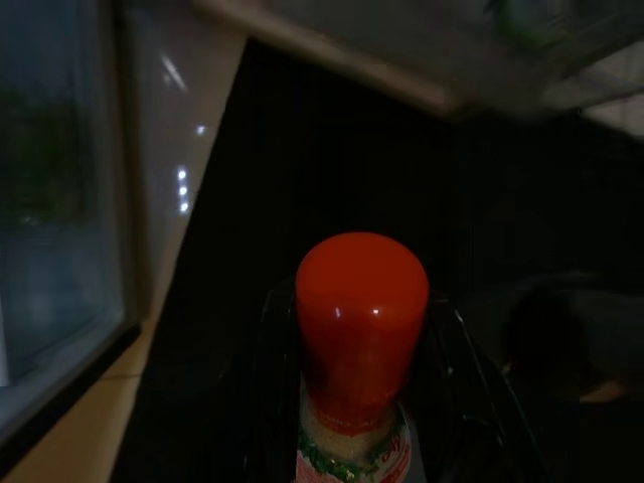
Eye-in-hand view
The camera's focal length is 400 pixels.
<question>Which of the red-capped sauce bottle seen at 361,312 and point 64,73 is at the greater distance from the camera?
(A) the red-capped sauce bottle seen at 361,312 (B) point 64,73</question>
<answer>B</answer>
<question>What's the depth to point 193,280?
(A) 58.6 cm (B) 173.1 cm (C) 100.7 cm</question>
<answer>A</answer>
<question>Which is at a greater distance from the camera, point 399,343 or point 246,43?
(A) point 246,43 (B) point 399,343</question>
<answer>A</answer>
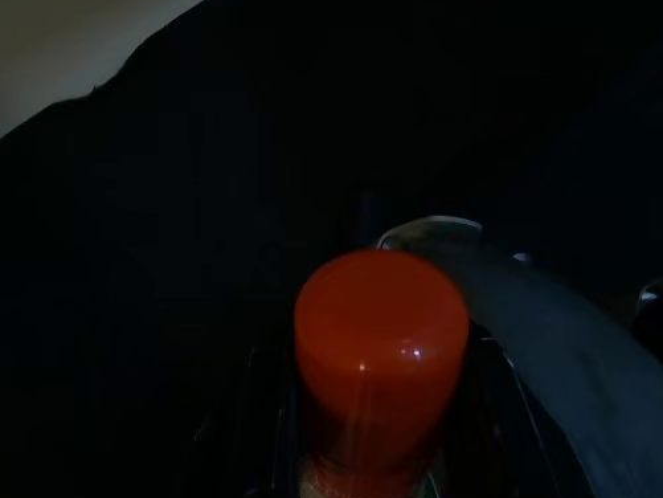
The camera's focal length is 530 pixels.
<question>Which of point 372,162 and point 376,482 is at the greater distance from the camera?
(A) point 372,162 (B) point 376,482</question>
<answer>A</answer>
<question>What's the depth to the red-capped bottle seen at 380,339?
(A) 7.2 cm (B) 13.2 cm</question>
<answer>A</answer>
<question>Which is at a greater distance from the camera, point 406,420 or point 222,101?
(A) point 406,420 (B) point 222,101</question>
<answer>B</answer>
